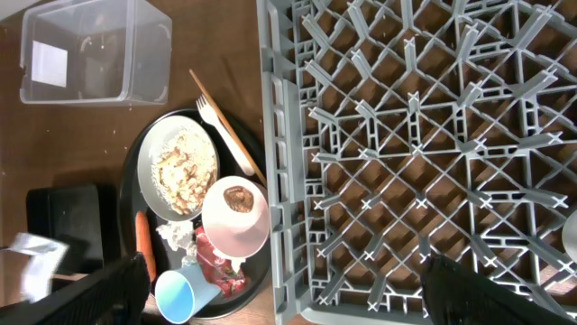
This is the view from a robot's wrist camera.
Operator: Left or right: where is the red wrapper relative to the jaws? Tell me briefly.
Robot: It's left for the red wrapper.
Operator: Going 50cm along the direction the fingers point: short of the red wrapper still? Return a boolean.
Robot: False
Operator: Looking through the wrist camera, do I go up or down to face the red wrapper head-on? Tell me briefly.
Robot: Shift down.
